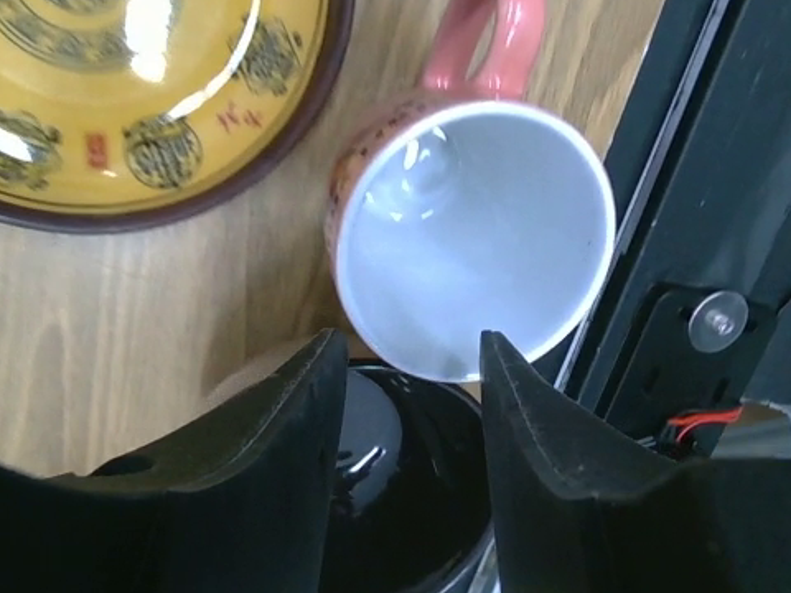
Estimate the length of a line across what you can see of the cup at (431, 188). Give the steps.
Actual size: about 6.1 cm
Edges: (327, 224), (583, 137)
Apparent size = sqrt((583 - 327)^2 + (224 - 137)^2) = 270 px
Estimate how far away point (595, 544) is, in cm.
4.9
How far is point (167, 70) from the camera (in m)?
0.195
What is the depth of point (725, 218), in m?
0.273
